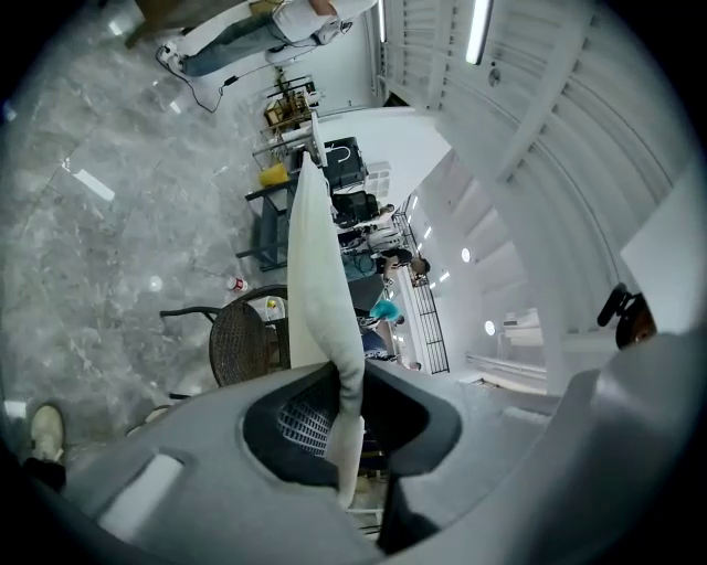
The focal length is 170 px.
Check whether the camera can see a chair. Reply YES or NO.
YES.
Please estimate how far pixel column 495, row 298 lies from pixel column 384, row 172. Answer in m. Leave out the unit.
5.73
